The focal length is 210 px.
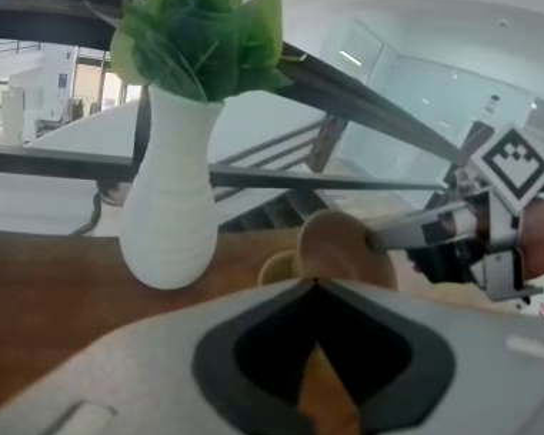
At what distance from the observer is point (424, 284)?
366mm

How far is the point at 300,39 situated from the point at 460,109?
288.1 centimetres

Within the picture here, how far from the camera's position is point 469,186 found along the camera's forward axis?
153 millimetres

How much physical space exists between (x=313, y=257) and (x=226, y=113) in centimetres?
180.2

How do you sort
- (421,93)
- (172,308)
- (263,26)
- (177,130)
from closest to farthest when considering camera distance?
(263,26) < (177,130) < (172,308) < (421,93)

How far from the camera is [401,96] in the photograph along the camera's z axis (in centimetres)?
302.0

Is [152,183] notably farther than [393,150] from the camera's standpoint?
No

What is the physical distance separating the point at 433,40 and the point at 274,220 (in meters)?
3.98

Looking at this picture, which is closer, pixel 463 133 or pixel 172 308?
pixel 172 308

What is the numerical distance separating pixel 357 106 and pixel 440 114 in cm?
355.7

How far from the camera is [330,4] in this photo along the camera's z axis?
1.85 meters

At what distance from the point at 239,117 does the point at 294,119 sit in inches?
22.61

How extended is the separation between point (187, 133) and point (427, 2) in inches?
92.00

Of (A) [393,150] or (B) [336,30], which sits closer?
(B) [336,30]

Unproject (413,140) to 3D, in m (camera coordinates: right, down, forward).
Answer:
(0.443, -0.232, 0.556)

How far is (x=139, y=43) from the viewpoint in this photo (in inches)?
4.44

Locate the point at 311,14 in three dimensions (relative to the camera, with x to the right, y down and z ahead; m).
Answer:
(0.532, -3.250, 2.487)

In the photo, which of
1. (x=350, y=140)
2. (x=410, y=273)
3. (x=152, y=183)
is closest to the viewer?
(x=152, y=183)

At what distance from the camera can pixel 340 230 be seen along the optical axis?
22.2 cm

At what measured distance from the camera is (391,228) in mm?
193

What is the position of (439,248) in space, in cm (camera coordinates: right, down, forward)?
(17.4, 4.1, 19.1)

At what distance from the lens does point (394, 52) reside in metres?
2.84

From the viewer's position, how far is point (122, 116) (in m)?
1.42
